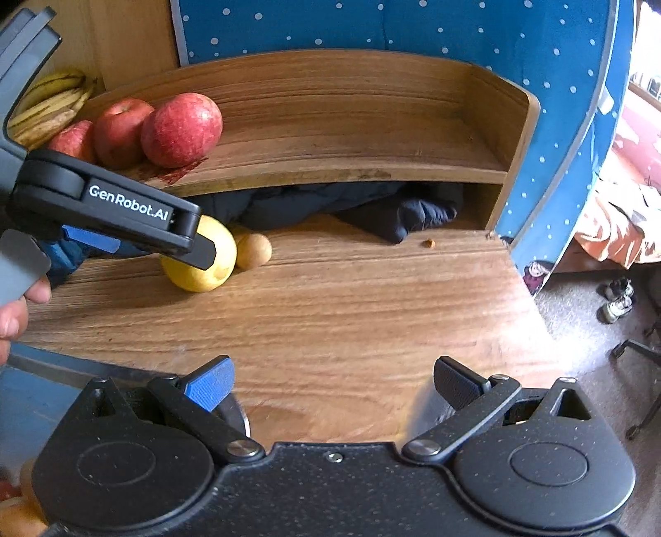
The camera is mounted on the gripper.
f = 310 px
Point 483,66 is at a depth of 9.0 in.
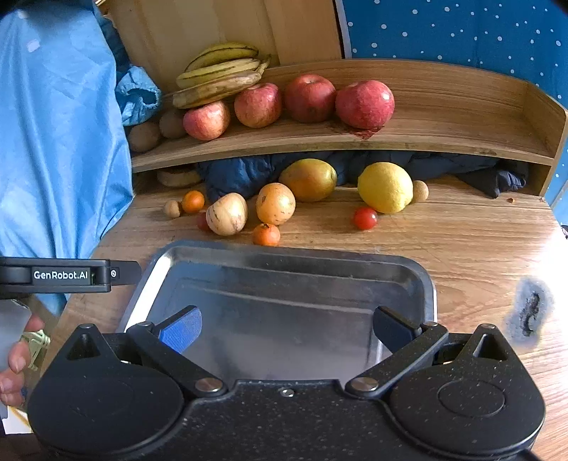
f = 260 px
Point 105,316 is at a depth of 10.3 in.
